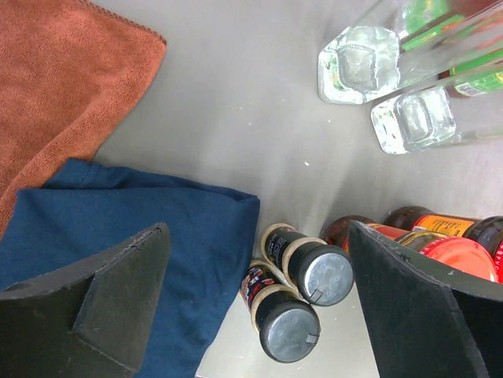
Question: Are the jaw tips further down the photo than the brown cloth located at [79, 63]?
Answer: yes

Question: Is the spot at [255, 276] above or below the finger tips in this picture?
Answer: below

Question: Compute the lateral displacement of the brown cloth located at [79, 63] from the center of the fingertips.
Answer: 14.2 centimetres to the left

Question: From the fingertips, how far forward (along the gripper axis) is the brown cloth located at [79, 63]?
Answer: 14.9 centimetres

